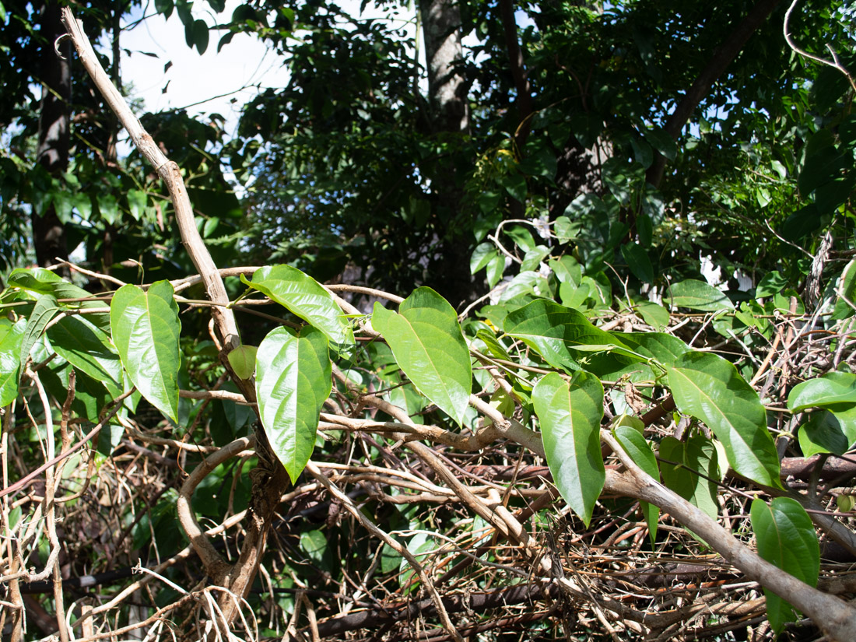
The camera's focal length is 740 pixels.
<question>How broad is the bare wooden stick at column 168, row 177? Report lengths in millimeters.</question>
<answer>18 millimeters</answer>
<question>How wide should I open the fingers to get around the green leaf at column 292, row 392?
(A) 55 millimeters (B) 39 millimeters (C) 27 millimeters (D) 78 millimeters</question>
<answer>(A) 55 millimeters</answer>
<question>What's the span of the green leaf at column 292, row 392 along its longest direction?
(A) 118 millimeters (B) 60 millimeters</question>
<answer>(A) 118 millimeters</answer>
<question>How long is the bare wooden stick at column 168, row 177, as best you can tell?
(A) 242 millimeters (B) 364 millimeters (C) 546 millimeters (D) 161 millimeters</question>
<answer>(B) 364 millimeters</answer>
<question>Need depth of the bare wooden stick at column 168, row 177 from the camera.
(A) 711 millimeters (B) 335 millimeters</question>
<answer>(A) 711 millimeters</answer>
<question>Checking: how far is the green leaf at column 292, row 392 from my camera right now?
(A) 567 millimeters (B) 1117 millimeters (C) 288 millimeters (D) 2202 millimeters</question>
<answer>(A) 567 millimeters</answer>
